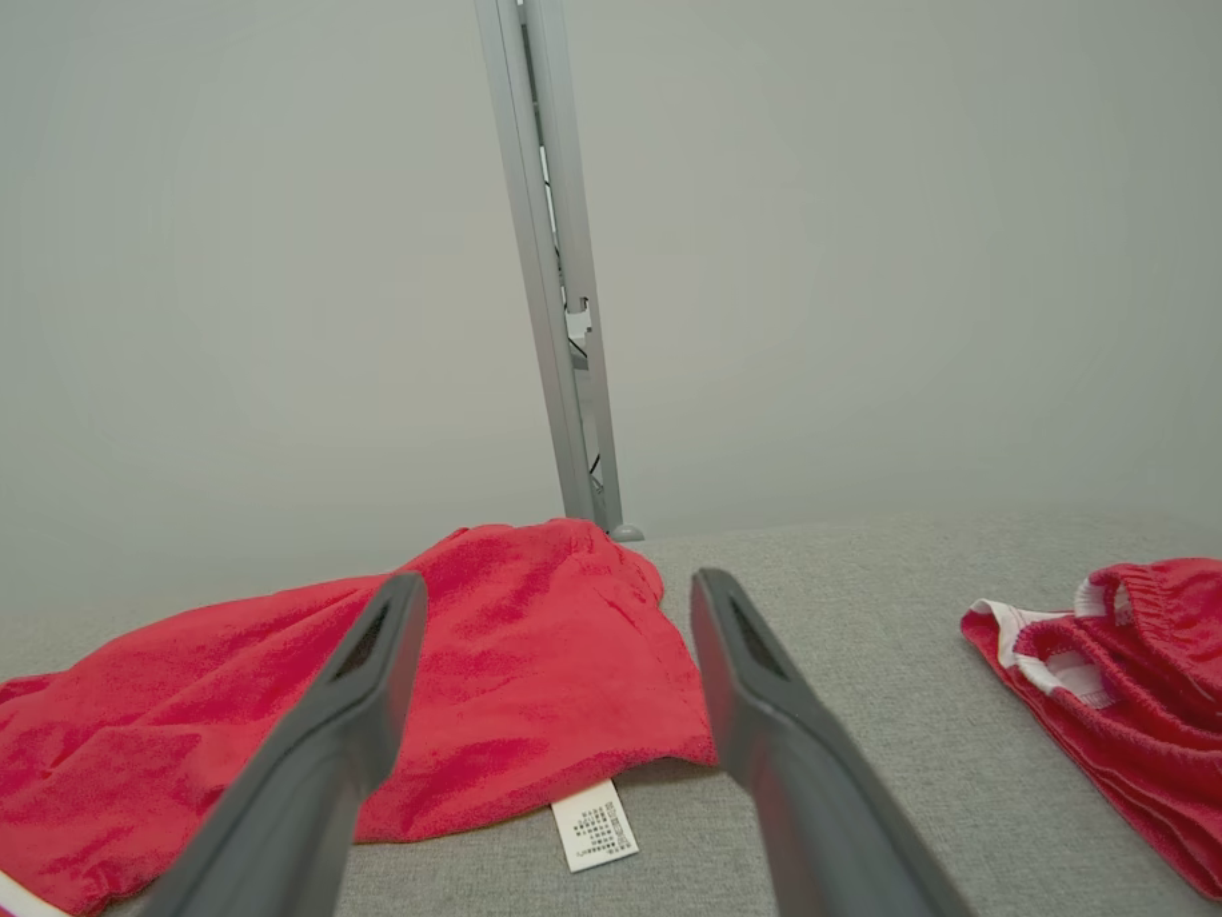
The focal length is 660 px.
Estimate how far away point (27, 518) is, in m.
0.827
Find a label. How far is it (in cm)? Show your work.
Pixel: (595, 825)
Opposite edges: (581, 792), (605, 863)
Size in the image = sqrt((605 - 581)^2 + (863 - 792)^2) = 75 px
Physical size ≈ 2.6 cm
Depth = focal length * physical size / size in the image = 660 * 2.6 / 75 = 22.9 cm
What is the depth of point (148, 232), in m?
0.674
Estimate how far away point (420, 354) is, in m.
0.699
